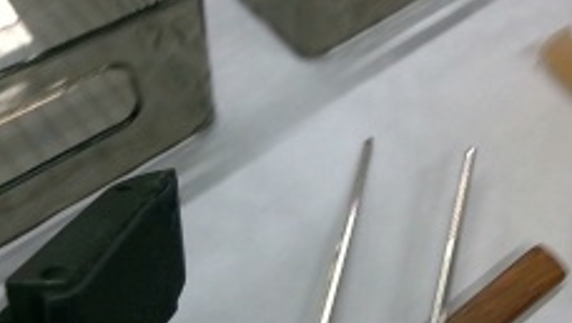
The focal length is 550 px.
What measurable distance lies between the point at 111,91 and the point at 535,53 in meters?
0.21

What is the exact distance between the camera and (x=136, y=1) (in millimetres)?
251

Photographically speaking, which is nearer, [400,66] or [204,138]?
[204,138]

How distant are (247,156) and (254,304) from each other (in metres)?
0.07

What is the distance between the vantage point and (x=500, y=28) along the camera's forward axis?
28.0cm

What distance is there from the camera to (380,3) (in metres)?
0.27

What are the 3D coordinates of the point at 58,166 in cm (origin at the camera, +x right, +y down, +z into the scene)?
(-7.8, 0.2, 19.6)

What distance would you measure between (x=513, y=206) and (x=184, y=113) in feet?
0.46

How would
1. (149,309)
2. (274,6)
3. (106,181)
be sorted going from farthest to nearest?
(274,6) → (106,181) → (149,309)

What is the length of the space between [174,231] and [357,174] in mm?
146

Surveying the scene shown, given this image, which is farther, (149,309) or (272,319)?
(272,319)

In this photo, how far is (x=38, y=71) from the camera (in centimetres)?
16.3

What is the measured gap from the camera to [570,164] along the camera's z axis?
0.23 meters

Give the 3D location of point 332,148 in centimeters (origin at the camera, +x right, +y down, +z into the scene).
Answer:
(2.1, -0.5, 23.8)

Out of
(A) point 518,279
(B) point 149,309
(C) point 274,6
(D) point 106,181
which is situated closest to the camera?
(B) point 149,309

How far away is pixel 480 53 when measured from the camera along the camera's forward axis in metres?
0.27

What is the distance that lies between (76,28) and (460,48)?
18.9cm

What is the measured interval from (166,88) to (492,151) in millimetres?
142

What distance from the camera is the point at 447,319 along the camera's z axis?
0.19 m

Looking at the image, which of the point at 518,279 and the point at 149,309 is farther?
the point at 518,279

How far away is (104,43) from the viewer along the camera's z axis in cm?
17.1

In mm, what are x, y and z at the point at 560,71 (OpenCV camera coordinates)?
(135, -44, 254)

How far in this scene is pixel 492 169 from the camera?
0.23 m
